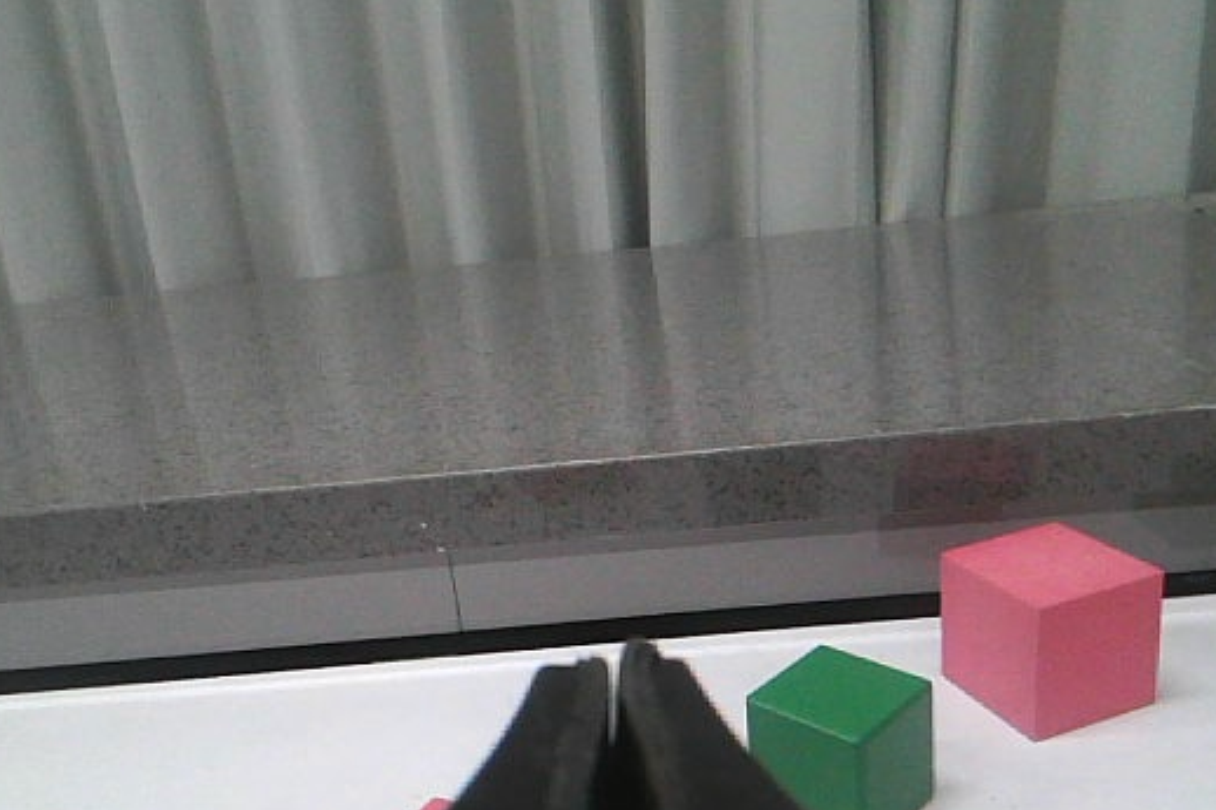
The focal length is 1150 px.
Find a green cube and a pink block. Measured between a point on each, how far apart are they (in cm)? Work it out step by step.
Green cube: at (839, 721), depth ≈ 39.7 cm
Pink block: at (1048, 609), depth ≈ 43.8 cm
Gap in the image plane ≈ 9.3 cm
Depth gap = 43.8 − 39.7 = 4.1 cm
Straight-line distance = √(gap in the image plane² + depth gap²) = √(9.3² + 4.1²) = 10.2 cm
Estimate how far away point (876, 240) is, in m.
1.016
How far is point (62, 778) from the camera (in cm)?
50.2
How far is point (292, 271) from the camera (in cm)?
114.0
